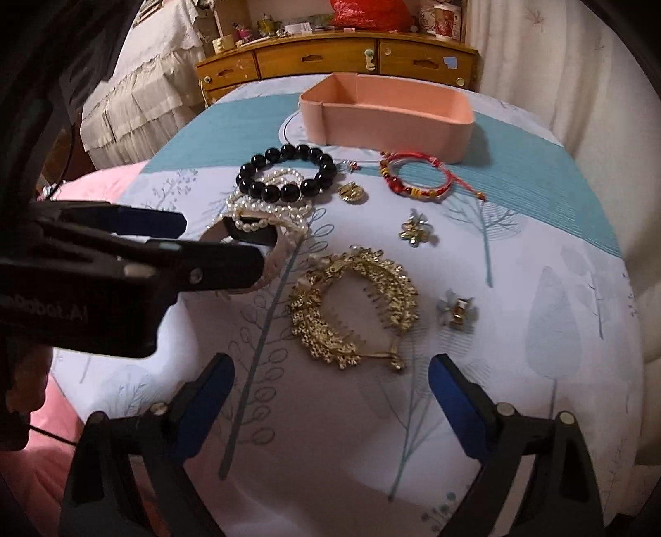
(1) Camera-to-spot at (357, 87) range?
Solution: About 0.260 metres.
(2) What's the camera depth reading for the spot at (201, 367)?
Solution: Its depth is about 0.135 metres.
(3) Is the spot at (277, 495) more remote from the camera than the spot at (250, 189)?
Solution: No.
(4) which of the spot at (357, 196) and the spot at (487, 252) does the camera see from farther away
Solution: That would be the spot at (357, 196).
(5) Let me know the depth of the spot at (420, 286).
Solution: That's 0.147 metres.
